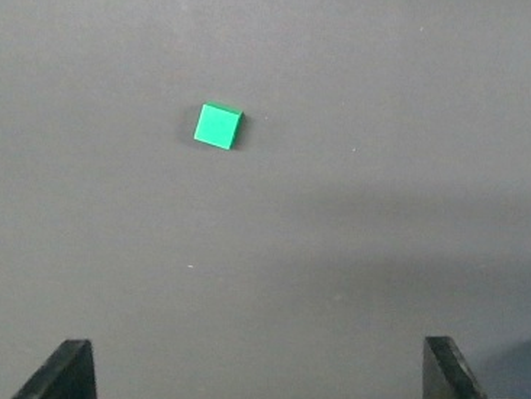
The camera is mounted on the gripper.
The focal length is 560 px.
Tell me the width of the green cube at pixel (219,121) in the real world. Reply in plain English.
Something like 39 mm.
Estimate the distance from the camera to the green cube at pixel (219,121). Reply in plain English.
The depth is 562 mm.
